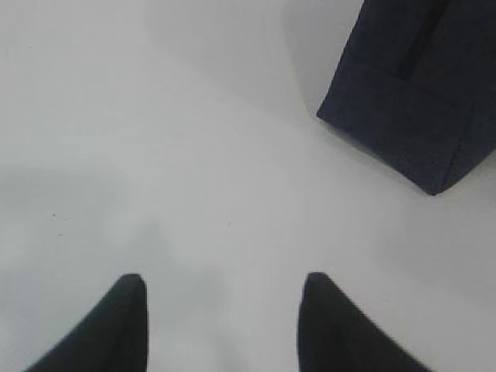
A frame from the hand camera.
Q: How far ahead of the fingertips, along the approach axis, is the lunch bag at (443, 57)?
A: About 27.1 cm, forward only.
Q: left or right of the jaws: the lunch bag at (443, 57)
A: Should be right.
